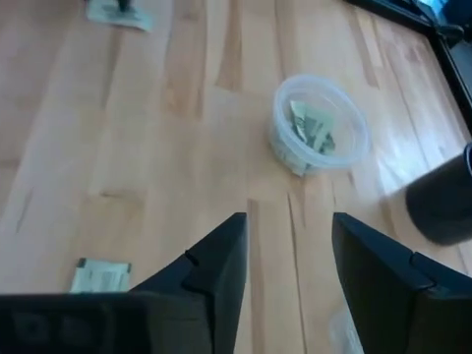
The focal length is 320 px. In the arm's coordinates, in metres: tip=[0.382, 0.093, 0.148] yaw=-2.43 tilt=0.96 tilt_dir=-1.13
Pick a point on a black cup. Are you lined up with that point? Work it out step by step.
Black cup: pixel (471, 193)
Spot straight below the gripper: (205, 305)
Gap right in the picture ≈ 0.235 m
Gap up in the picture ≈ 0.104 m
Picture right, in the arm's axes = (cos(yaw), sin(yaw)) = (cos(-2.43), sin(-2.43)) = (-0.757, -0.653)
Picture up, in the arm's axes = (-sin(yaw), cos(yaw)) = (0.653, -0.757)
Move = gap right × picture right + gap up × picture up = 0.235 × (-0.757, -0.653) + 0.104 × (0.653, -0.757) = (-0.110, -0.232) m
Goal = tip + move = (0.382, 0.093) + (-0.110, -0.232) = (0.272, -0.139) m
Distance to move = √((-0.110)² + (-0.232)²) = 0.257 m
Lined up (within 0.02 m)? 0.257 ≥ 0.02, so no
